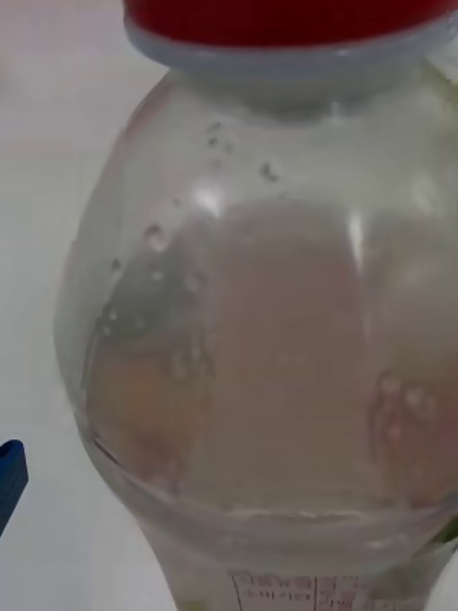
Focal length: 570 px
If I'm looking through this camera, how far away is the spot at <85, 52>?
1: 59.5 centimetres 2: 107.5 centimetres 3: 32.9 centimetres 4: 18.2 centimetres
1
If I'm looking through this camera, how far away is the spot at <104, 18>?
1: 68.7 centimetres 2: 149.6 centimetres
1
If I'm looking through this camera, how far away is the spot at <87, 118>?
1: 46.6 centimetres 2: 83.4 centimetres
1
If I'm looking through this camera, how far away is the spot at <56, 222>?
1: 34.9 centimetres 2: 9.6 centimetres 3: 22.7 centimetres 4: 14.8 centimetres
1
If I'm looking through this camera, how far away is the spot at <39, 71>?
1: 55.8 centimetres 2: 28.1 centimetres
1
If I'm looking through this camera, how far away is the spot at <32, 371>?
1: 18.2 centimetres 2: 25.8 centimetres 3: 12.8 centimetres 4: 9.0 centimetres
2
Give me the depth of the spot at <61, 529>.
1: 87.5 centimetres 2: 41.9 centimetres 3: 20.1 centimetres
3
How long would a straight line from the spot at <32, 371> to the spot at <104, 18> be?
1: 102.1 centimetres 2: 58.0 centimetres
2
